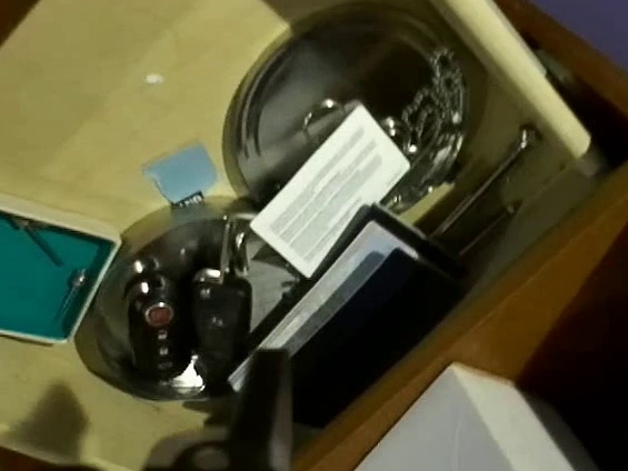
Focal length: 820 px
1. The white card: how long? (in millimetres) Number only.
85
